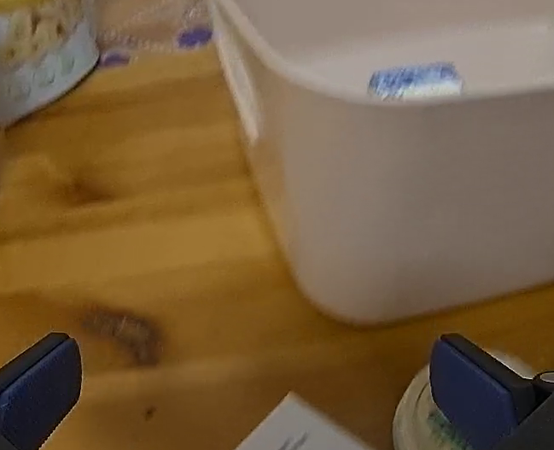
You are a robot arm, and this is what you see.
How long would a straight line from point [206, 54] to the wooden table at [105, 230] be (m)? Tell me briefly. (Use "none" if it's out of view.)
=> The wooden table at [105, 230] lies at a distance from point [206, 54] of about 0.152 m.
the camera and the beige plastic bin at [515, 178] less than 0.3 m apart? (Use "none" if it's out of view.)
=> yes
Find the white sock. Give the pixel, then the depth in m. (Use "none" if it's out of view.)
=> none
